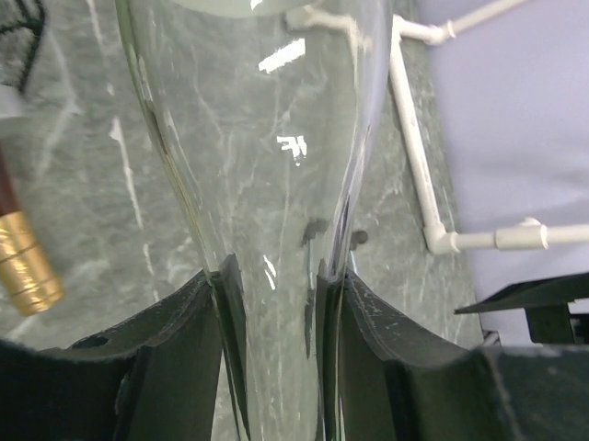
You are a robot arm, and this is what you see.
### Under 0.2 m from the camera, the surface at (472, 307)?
no

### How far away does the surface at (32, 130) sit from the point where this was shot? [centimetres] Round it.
~30 cm

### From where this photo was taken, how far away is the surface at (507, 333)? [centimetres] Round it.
~79 cm

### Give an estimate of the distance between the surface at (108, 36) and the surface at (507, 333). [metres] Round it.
~0.83 m

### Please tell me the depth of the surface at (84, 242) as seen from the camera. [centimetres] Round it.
~32 cm

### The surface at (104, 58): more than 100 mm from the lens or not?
yes

